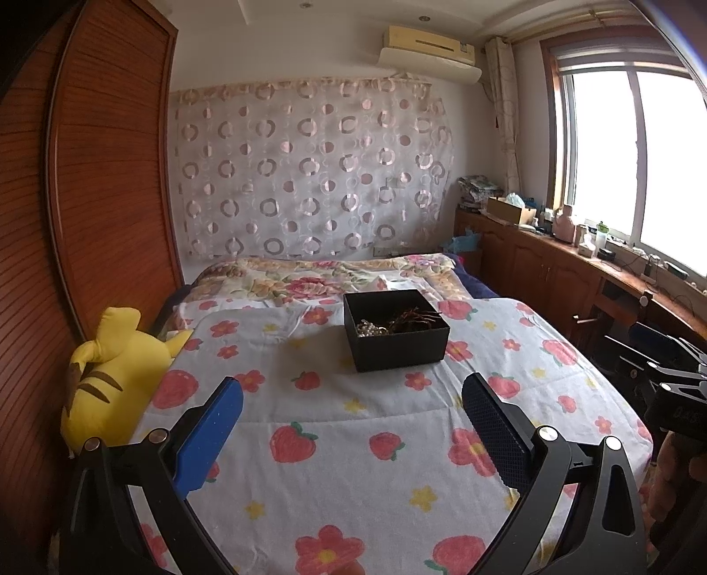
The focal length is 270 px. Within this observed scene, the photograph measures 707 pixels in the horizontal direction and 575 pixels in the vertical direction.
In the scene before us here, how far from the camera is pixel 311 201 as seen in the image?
2024 millimetres

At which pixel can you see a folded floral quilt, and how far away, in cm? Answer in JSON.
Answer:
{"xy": [322, 280], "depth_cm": 131.4}

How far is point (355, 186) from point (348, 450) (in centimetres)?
207.5

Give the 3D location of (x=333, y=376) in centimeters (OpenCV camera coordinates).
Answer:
(-2.6, 9.9, 34.7)

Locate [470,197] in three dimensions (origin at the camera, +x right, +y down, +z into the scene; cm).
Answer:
(100.5, -88.5, 205.6)

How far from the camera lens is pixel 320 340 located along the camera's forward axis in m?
0.419

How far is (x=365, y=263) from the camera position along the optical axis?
150.9 cm

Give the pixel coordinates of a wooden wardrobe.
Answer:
(87,199)

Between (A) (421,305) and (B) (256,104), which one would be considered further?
(B) (256,104)

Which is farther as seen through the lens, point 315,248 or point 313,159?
point 315,248

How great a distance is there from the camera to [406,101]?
1.739 m

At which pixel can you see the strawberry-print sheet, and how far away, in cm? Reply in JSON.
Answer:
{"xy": [336, 425], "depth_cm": 27.5}

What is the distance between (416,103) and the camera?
175.5 cm

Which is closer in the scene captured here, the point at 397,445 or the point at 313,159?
the point at 397,445

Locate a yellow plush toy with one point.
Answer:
[104,375]

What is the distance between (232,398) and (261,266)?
1.385m

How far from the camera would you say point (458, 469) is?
216 millimetres

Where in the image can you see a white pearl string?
(370, 328)

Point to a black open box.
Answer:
[395,328]

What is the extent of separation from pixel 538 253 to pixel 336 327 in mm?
1514

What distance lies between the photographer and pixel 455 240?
1.889 m

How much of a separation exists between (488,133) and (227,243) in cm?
252.3

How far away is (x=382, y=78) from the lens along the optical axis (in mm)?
1628
